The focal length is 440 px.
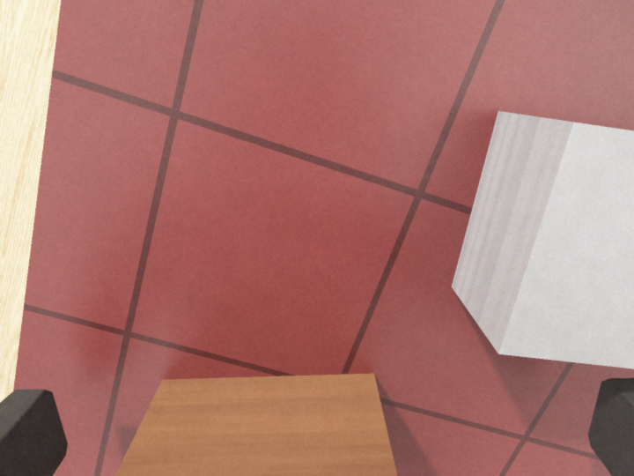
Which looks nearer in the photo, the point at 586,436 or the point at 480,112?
the point at 480,112

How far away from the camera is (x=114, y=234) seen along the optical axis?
0.085 m

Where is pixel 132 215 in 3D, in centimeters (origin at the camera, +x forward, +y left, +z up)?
(8.3, 3.5, 0.4)

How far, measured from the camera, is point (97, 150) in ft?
0.260

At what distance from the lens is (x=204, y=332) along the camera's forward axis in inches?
3.63

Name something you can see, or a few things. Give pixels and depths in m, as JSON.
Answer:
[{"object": "block", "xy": [553, 242], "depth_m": 0.061}]

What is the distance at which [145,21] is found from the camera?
72 mm

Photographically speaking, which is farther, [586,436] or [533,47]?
[586,436]

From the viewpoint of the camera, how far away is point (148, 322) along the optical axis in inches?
3.59

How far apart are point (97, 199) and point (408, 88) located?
6.1 centimetres

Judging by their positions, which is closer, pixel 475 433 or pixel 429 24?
pixel 429 24

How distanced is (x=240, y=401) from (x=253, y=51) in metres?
0.067

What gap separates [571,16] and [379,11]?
0.107 ft

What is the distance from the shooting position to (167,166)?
3.16 inches

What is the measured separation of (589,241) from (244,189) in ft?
0.187

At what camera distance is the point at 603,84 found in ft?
0.253

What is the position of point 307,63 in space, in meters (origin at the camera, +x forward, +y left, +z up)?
(0.075, 0.002, 0.030)

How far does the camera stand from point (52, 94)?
0.249 feet
